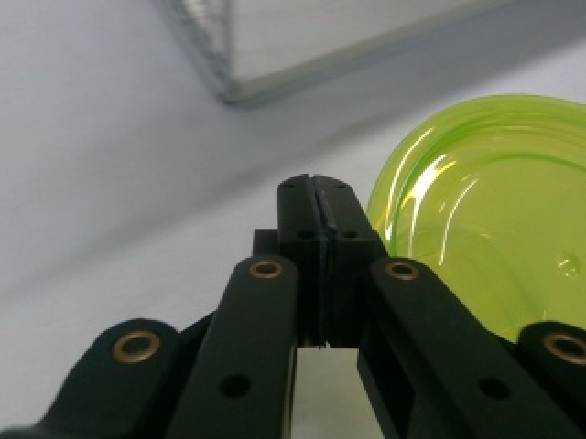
Q: what is distance of the green bowl @ x=539, y=240 to the camera
A: 17.1 cm
Q: what is distance of the spot at x=555, y=233 to the camera
A: 17.2 cm
Q: what is distance of the spot at x=217, y=421 to the camera
A: 4.7 cm
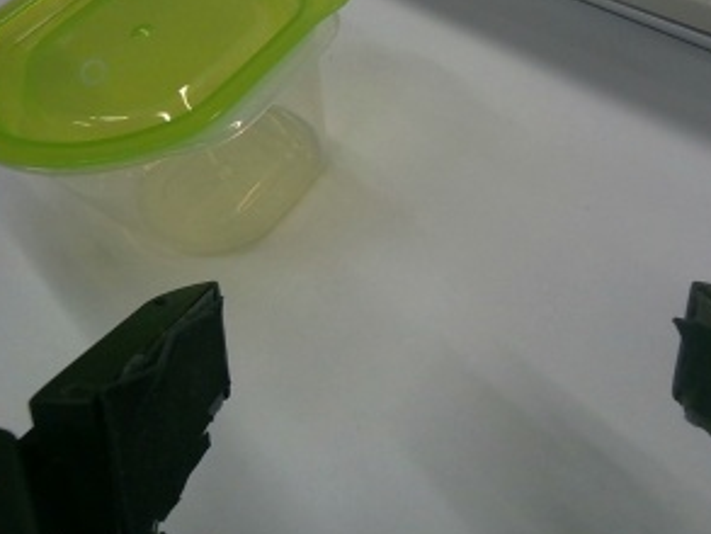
Q: what is distance of the container @ x=151, y=100 to the camera
A: 14.0 cm
Q: what is distance of the spot at x=285, y=263 to the camera
A: 17.5 cm
Q: what is distance of the spot at x=343, y=418 to the camera
A: 14.3 cm
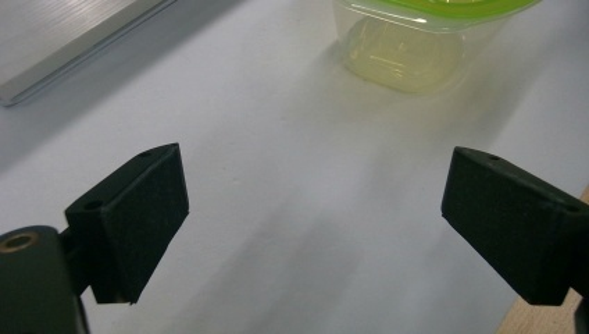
Q: what is distance of the spot at x=354, y=216 to the camera
A: 13.6 cm
Q: what is distance of the spot at x=42, y=148 to the camera
A: 16.7 cm
Q: what is distance of the tub @ x=410, y=41 to the camera
A: 18.6 cm
